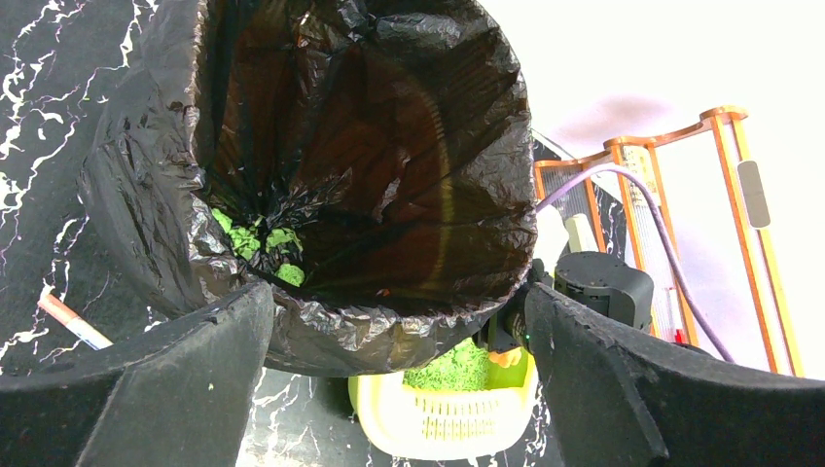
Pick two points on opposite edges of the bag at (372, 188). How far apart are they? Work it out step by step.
Actual size ≈ 28.5 cm
Edge pixels: (82, 188), (533, 188)
Apparent size = 533 - 82 = 451 px
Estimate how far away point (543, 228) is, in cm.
40.3
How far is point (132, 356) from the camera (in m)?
0.08
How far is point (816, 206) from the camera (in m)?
0.73
